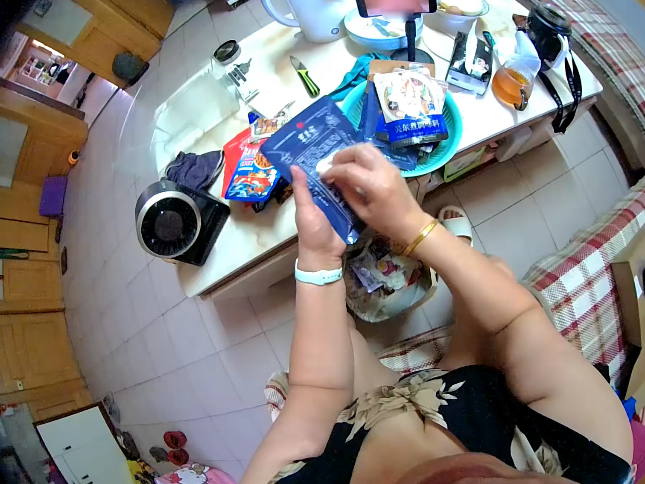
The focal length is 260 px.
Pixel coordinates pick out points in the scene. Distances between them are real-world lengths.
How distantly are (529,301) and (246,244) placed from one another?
0.55 metres

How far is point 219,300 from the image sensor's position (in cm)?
108.3

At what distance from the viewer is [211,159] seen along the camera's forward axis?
607 millimetres

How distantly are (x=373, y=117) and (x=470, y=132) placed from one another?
9.26 inches

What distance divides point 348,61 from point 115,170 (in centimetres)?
181.9

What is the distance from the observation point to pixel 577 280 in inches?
15.65

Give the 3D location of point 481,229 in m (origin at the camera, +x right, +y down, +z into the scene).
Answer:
(0.555, -0.050, 0.800)

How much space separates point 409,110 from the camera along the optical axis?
0.41 m

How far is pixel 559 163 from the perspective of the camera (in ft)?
2.37

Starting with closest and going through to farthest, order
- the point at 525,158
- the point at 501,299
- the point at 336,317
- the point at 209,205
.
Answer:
the point at 501,299 < the point at 336,317 < the point at 209,205 < the point at 525,158

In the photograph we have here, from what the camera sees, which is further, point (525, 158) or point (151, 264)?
point (151, 264)

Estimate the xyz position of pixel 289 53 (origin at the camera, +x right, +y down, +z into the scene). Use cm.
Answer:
(-11.0, -54.0, 60.8)

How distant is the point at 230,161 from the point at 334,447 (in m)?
0.57

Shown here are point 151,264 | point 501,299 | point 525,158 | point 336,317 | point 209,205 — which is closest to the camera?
point 501,299

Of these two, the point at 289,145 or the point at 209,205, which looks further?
the point at 209,205

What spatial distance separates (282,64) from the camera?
606 millimetres

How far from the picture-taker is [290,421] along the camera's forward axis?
269 millimetres

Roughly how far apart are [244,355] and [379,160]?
102.1 centimetres

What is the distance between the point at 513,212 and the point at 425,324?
531 mm

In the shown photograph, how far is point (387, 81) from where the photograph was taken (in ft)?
1.35

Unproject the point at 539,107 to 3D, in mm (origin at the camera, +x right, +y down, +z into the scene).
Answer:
(508, -340, 405)

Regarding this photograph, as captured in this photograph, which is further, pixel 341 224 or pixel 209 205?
pixel 209 205

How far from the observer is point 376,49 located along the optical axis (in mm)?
507
